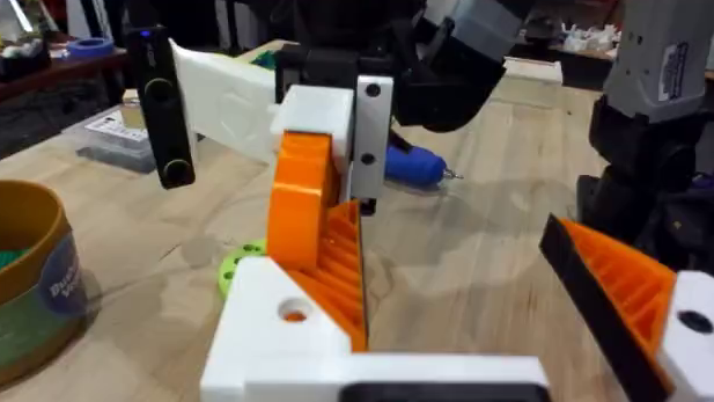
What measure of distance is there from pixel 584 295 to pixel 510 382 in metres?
0.068

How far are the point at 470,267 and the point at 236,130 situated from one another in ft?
0.846

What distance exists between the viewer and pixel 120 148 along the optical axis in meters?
0.508

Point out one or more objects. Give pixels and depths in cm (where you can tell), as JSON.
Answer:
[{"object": "blue screwdriver", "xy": [417, 167], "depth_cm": 50.2}, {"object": "holder", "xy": [230, 267]}]

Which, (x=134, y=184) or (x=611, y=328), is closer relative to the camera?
(x=611, y=328)

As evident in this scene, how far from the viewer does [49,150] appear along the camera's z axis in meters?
0.548

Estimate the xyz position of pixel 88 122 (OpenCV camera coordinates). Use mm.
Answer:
(-346, -101, 538)

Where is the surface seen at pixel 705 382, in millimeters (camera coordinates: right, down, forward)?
(73, 38, 89)

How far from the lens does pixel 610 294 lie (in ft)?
0.413

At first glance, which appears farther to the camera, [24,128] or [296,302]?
[24,128]

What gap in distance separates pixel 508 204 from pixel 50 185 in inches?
21.03

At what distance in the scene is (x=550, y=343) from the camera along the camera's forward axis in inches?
13.48

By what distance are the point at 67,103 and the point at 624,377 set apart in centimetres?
304.5

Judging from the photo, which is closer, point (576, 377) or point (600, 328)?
point (600, 328)

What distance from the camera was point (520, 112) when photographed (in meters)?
0.730

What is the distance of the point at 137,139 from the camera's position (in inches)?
19.67

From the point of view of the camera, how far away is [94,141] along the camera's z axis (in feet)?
1.712

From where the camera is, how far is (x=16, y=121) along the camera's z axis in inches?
89.83
